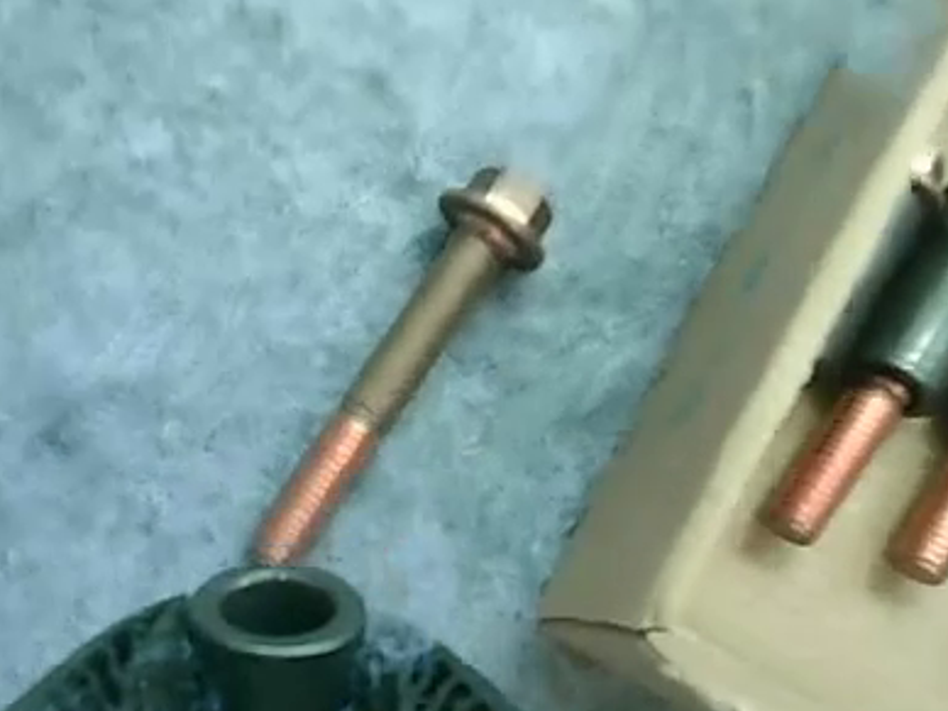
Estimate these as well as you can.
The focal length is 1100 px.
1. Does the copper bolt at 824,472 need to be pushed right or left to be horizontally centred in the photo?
left
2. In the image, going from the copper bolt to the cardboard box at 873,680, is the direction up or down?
down
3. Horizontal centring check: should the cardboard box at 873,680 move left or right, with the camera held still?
left
